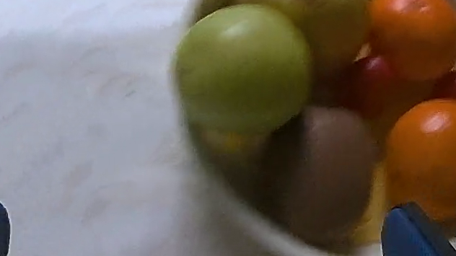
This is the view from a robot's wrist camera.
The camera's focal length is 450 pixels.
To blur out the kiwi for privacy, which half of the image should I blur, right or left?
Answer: right
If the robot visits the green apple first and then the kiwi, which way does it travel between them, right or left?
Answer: right
